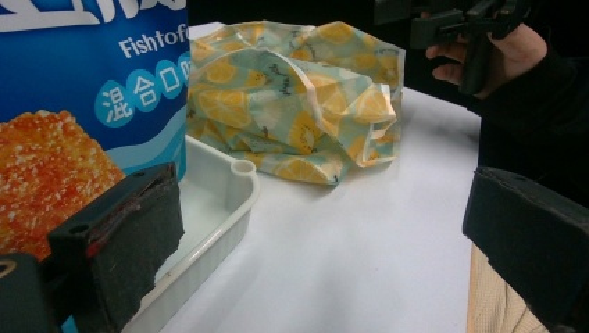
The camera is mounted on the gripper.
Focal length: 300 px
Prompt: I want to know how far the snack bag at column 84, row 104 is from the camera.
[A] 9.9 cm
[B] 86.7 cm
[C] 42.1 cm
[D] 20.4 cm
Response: [A]

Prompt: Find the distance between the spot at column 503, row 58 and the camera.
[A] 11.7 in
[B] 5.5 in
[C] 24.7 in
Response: [A]

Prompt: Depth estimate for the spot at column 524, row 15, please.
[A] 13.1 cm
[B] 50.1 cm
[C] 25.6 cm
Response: [C]

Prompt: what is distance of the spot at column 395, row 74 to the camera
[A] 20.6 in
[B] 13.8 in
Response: [B]

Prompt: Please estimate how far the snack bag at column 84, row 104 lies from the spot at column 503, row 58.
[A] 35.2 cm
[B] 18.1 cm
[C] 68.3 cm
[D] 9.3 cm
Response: [A]

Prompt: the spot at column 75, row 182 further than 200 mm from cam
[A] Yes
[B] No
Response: [B]

